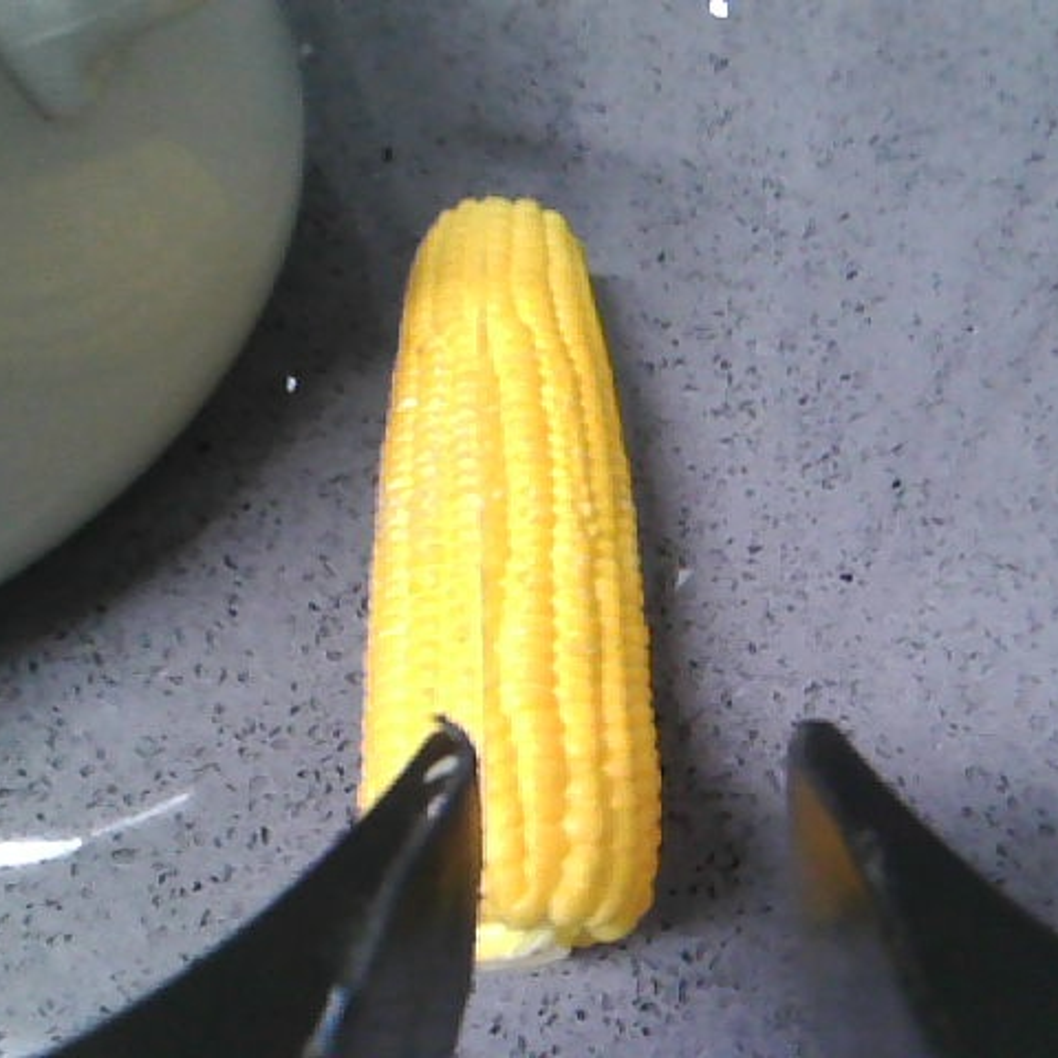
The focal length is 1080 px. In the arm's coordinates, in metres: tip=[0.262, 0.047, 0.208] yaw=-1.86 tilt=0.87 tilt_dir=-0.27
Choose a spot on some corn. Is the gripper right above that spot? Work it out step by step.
Corn: at (505, 563)
Where the gripper would land: (654, 905)
Offset right in the image ≈ -0.023 m
Offset up in the image ≈ 0.053 m
Image right, in the arm's axes = (cos(yaw), sin(yaw)) = (cos(-1.86), sin(-1.86)) = (-0.285, -0.958)
Image up, in the arm's axes = (-sin(yaw), cos(yaw)) = (0.958, -0.285)
Move = offset right · image right + offset up · image up = -0.023 · (-0.285, -0.958) + 0.053 · (0.958, -0.285) = (0.057, 0.007) m
New position = tip + move = (0.262, 0.047) + (0.057, 0.007) = (0.319, 0.054) m
Length of the move = √(0.057² + 0.007²) = 0.057 m
Lined up (within 0.02 m)? 0.057 ≥ 0.02, so no
